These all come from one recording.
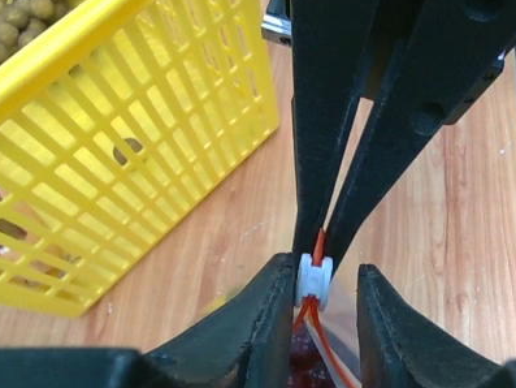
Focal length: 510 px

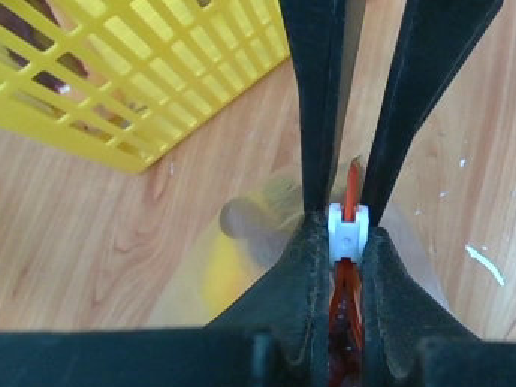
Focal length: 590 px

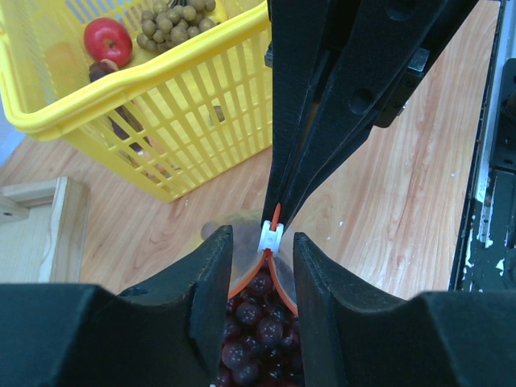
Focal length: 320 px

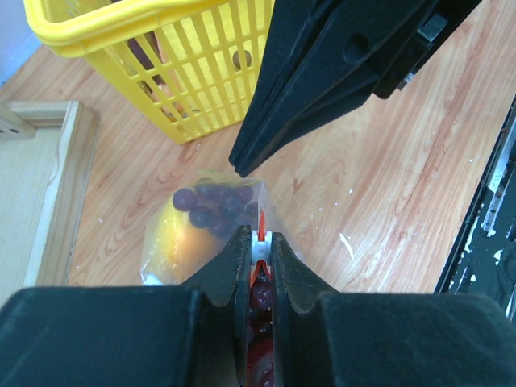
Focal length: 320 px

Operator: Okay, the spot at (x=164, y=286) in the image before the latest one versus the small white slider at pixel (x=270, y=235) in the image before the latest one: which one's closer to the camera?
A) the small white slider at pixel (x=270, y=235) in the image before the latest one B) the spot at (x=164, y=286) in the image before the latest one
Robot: B) the spot at (x=164, y=286) in the image before the latest one
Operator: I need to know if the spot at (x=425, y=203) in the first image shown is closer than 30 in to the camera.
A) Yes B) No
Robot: A) Yes
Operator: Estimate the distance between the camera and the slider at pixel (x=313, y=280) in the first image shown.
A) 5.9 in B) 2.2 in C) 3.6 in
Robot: A) 5.9 in
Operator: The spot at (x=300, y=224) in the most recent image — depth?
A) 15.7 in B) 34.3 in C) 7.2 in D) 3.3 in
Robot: A) 15.7 in
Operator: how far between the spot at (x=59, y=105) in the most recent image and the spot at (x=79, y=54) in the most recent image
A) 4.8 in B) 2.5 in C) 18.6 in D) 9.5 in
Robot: D) 9.5 in
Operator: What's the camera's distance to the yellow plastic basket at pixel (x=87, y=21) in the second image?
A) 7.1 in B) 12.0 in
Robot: B) 12.0 in
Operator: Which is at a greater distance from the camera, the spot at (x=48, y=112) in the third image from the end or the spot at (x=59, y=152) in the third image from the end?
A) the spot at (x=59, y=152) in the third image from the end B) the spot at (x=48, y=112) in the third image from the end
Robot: A) the spot at (x=59, y=152) in the third image from the end
